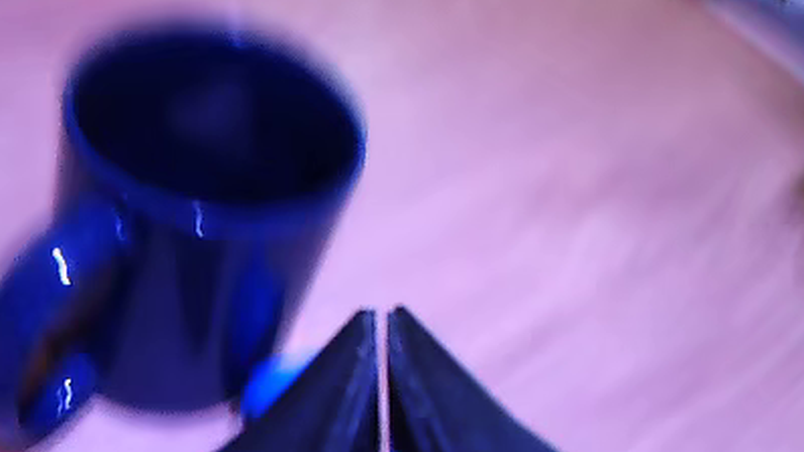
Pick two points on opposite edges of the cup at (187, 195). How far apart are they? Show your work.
Physical size ≈ 11.5 cm
Edges: (113, 397), (247, 34)
Apparent size = sqrt((247 - 113)^2 + (397 - 34)^2) = 387 px
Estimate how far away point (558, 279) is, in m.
0.37
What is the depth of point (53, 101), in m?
0.36
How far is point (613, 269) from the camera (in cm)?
37.9
